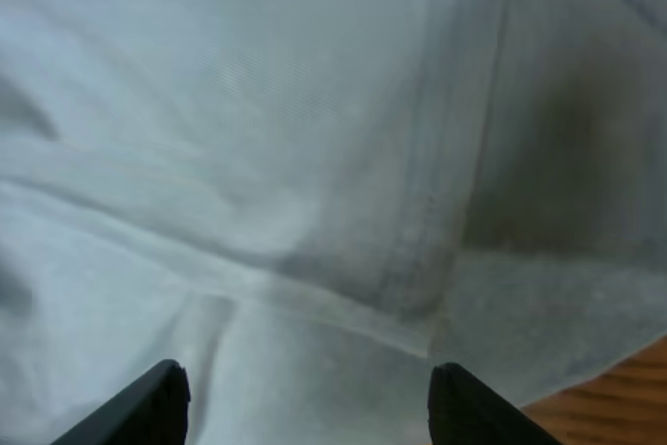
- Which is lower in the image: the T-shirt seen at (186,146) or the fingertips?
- In the image, the fingertips appear lower than the T-shirt seen at (186,146).
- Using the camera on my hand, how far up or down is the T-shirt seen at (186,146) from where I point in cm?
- 3.0 cm up in the wrist view.
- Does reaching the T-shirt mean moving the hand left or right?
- Left, judging by the image.
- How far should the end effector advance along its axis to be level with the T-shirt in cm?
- That'd be 6.9 cm.
